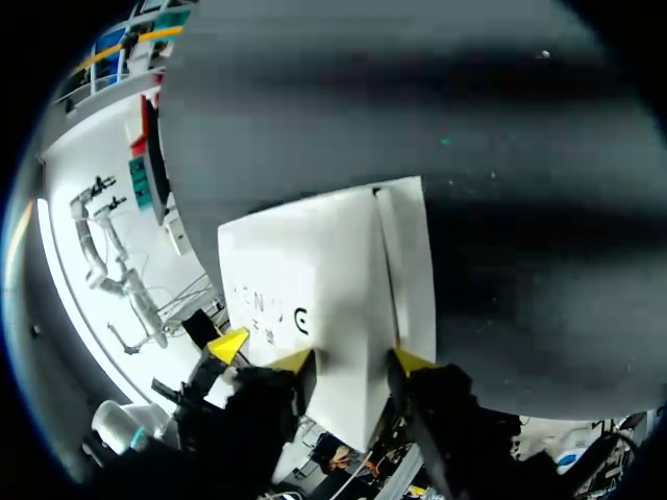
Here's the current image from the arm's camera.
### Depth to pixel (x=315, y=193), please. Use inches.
5.9 inches

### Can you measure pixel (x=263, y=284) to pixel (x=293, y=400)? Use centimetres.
9.6 centimetres

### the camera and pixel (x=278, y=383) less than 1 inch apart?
no

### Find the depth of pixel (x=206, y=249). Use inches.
16.9 inches

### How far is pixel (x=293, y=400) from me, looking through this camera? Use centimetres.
6.8 centimetres

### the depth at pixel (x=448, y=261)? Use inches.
4.6 inches

